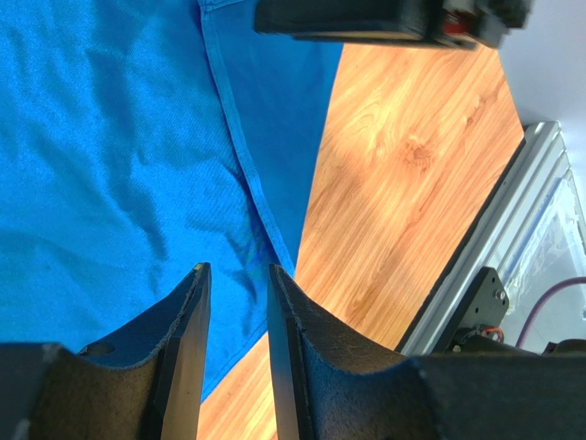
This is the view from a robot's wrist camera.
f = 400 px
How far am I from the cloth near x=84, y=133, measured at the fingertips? It's 109 millimetres.
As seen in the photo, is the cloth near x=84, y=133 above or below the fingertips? In the photo, the cloth near x=84, y=133 is above the fingertips.
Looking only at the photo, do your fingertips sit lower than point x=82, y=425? No.
